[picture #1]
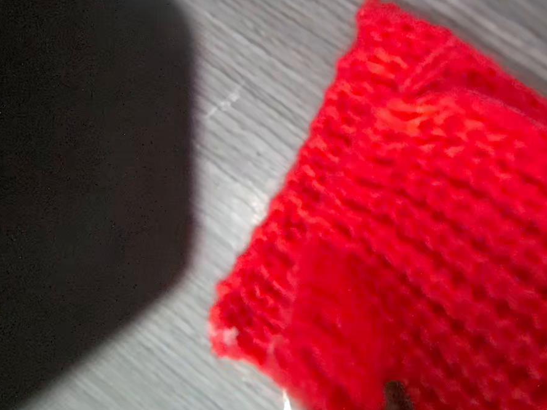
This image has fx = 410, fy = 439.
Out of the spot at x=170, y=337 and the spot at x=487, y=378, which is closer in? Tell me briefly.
the spot at x=487, y=378

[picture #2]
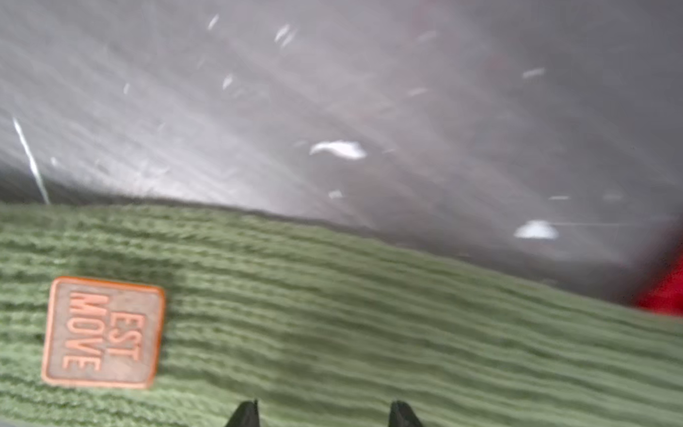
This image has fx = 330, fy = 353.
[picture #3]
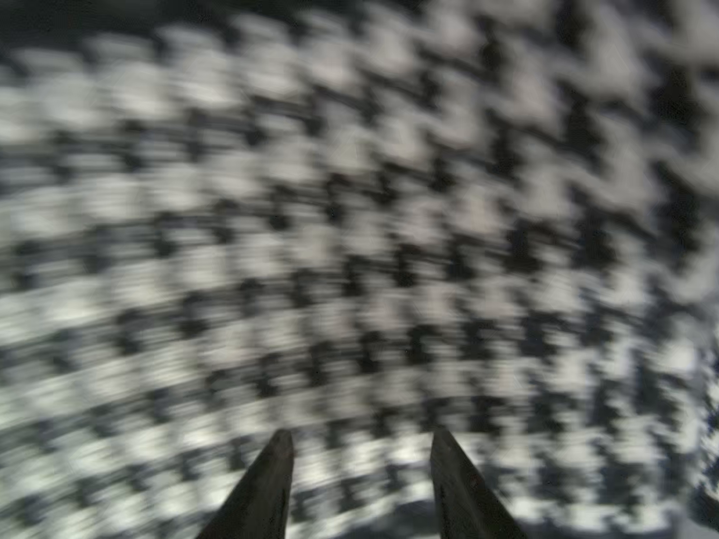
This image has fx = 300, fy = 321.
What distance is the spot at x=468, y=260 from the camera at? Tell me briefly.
Somewhere near 11.9 cm.

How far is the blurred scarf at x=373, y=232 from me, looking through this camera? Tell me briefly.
Somewhere near 11.2 cm.

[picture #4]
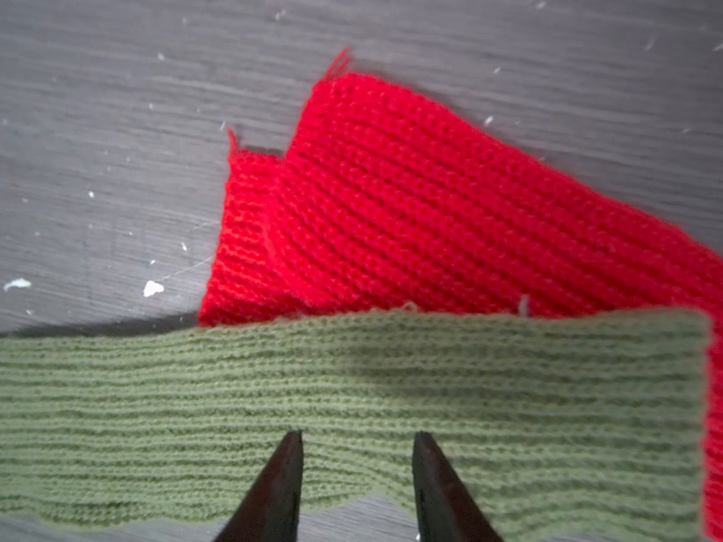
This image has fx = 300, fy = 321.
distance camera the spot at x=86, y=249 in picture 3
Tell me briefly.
It's roughly 10.1 cm from the lens.

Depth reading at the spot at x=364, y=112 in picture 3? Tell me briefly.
The spot at x=364, y=112 in picture 3 sits about 10.2 cm away.

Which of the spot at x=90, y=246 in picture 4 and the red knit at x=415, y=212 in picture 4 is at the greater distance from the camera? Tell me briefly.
Looks like the spot at x=90, y=246 in picture 4.

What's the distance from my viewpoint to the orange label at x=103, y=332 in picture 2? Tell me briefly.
9.9 cm.

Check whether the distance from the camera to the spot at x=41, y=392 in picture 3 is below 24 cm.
yes

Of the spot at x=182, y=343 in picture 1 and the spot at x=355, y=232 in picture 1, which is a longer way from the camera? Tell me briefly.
The spot at x=182, y=343 in picture 1 is more distant.

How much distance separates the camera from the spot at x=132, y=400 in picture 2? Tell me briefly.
Approximately 11.4 cm.

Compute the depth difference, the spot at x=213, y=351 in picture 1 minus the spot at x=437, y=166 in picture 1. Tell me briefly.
By about 5.3 cm.

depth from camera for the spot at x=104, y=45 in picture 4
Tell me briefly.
Somewhere near 13.3 cm.

